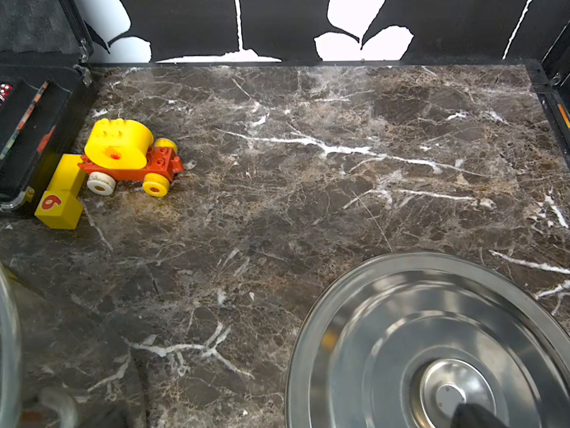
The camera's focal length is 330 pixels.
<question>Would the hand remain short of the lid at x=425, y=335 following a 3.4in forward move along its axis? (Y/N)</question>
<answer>Y</answer>
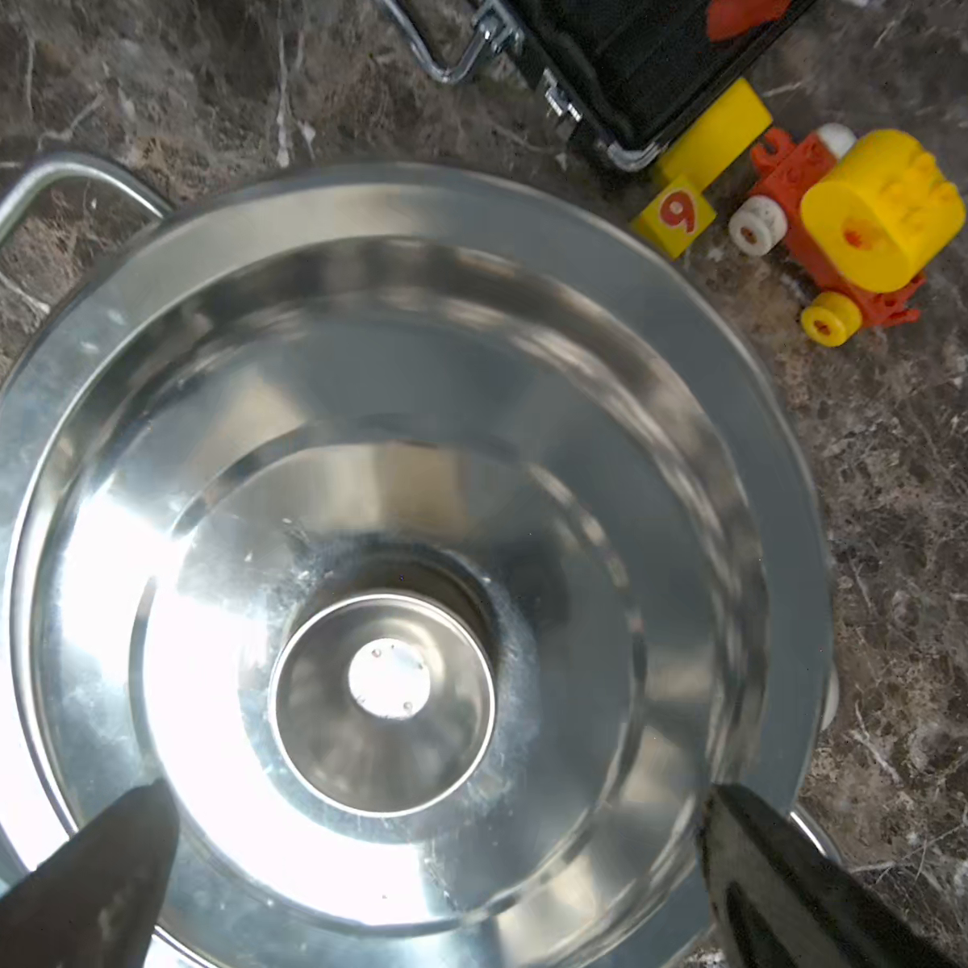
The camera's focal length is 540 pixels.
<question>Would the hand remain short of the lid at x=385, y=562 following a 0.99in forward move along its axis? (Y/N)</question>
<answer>Y</answer>
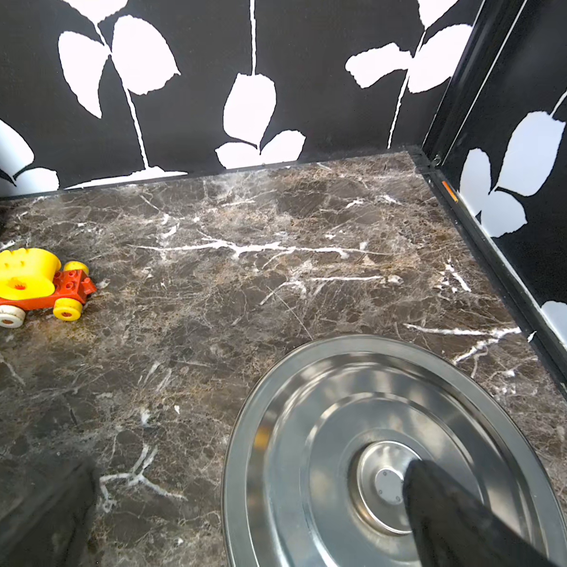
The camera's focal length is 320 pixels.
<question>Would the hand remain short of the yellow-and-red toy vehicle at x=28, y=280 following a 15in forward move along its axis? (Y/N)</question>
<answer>N</answer>
